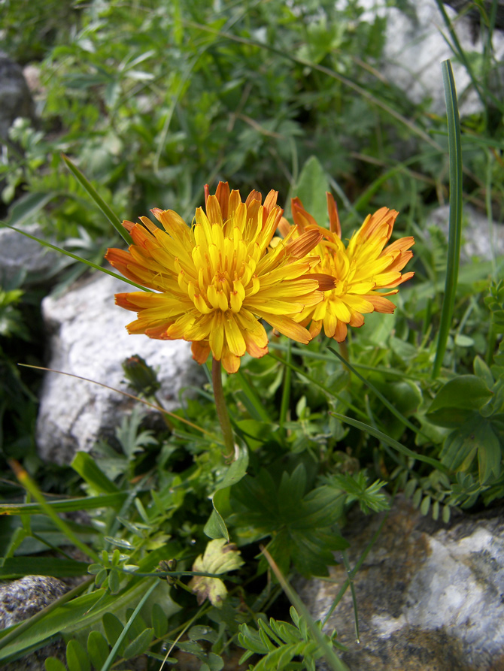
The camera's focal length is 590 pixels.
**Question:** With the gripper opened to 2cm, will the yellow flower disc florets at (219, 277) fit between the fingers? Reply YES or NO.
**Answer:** NO

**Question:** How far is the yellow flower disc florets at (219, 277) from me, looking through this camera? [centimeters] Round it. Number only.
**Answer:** 10

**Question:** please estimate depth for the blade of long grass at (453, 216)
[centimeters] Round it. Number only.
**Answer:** 10

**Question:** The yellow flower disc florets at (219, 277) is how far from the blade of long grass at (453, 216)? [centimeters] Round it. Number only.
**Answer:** 4

